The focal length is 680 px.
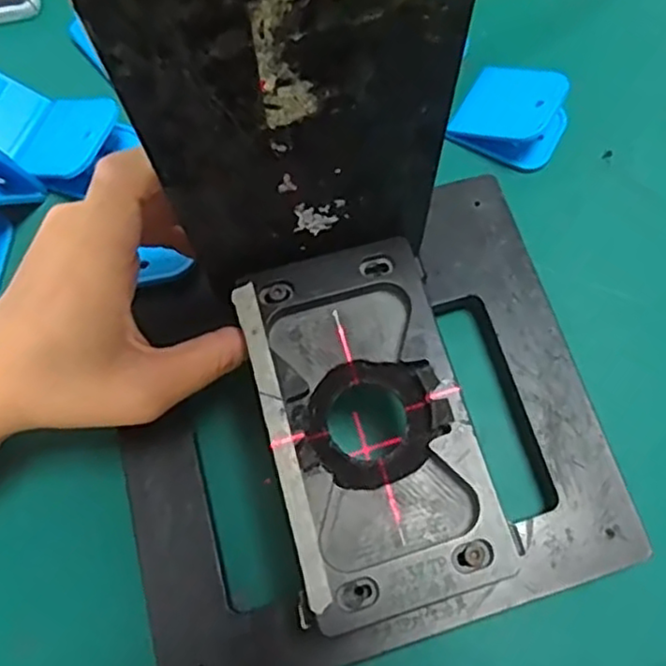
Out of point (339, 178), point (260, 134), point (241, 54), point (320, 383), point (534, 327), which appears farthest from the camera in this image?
point (534, 327)

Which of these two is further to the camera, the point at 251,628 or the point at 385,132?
the point at 251,628

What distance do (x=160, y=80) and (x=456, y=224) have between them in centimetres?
19.1

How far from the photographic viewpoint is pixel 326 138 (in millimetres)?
199

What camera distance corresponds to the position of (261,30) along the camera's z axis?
153 millimetres

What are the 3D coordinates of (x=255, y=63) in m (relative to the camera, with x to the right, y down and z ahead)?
(-0.019, -0.065, 0.163)

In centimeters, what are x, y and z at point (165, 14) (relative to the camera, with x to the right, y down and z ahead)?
(-3.5, -6.7, 14.2)

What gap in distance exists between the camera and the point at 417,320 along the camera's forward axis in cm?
25.5

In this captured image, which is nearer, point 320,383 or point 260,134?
point 260,134

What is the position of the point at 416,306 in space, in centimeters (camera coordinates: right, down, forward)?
(3.2, -1.0, 25.6)

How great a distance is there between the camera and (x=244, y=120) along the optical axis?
183 millimetres

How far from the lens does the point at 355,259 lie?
264mm

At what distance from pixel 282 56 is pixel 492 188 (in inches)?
7.55

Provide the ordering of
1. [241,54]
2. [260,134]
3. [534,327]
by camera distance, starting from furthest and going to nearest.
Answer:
1. [534,327]
2. [260,134]
3. [241,54]

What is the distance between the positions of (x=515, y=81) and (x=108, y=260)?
239mm

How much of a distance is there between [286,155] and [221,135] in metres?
0.023

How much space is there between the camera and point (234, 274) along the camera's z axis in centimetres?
25.9

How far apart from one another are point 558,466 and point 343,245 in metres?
0.132

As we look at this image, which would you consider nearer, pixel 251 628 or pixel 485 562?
pixel 485 562

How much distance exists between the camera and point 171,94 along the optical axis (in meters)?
0.165

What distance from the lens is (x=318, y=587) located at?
0.225 m

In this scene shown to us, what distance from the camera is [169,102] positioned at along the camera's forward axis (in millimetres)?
168

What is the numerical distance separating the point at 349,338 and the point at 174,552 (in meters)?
0.113
